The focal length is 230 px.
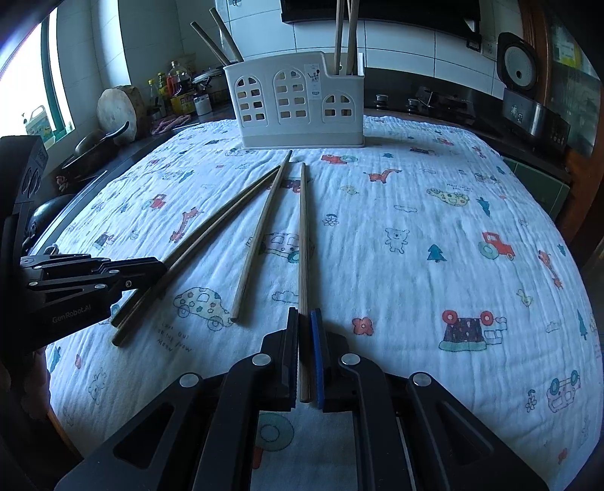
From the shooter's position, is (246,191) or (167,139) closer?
(246,191)

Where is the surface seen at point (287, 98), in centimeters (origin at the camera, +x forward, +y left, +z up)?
(25.8, 1.8, 21.1)

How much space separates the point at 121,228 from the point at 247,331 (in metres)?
0.228

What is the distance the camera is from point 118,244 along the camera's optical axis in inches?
8.05

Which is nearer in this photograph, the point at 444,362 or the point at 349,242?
the point at 444,362

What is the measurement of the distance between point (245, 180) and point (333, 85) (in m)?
0.169

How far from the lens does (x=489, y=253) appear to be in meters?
0.147

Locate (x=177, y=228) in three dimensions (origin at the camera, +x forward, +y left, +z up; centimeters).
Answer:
(20.7, 12.2, 2.8)

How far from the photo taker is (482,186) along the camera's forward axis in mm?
218

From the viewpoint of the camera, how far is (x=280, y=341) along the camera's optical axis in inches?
3.59

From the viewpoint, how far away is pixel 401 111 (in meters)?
0.558

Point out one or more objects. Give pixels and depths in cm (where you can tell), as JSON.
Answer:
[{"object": "chopping block", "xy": [117, 108]}, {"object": "rice cooker", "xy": [517, 57]}, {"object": "free chopstick", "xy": [258, 235], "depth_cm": 17.7}]

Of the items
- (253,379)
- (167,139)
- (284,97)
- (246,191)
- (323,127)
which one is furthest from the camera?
(167,139)

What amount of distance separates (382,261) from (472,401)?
0.365 ft

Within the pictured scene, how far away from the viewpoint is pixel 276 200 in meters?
0.214

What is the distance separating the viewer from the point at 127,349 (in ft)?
0.398

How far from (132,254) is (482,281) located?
12.11 inches

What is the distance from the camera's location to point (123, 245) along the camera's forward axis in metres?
0.202
